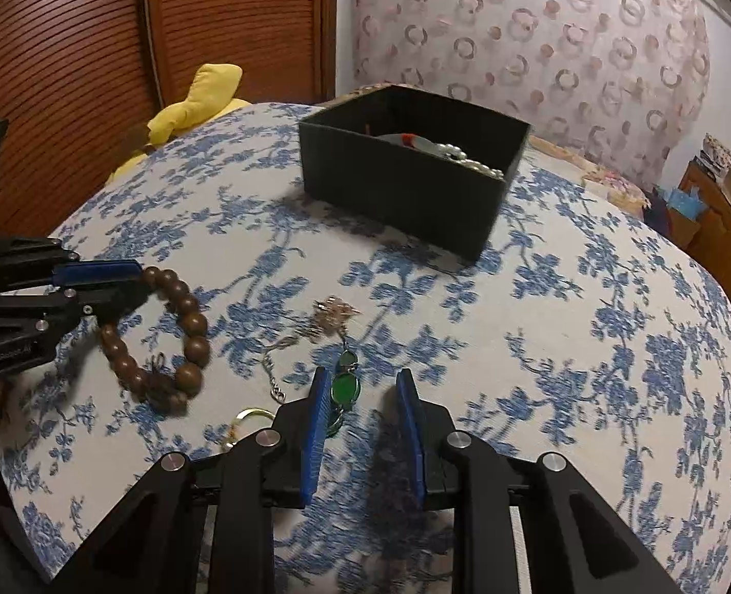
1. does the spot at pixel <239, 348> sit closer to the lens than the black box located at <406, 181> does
Yes
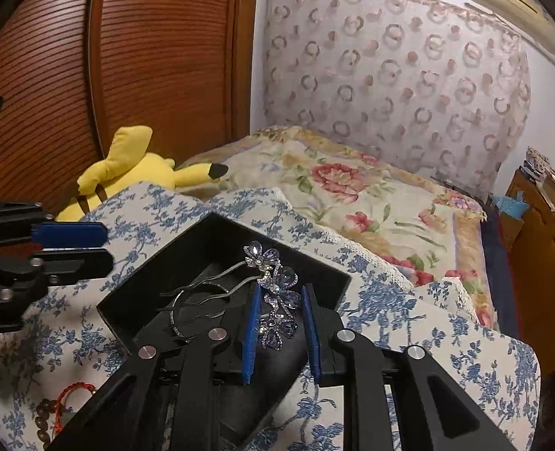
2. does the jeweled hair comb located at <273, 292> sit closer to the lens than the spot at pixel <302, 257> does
Yes
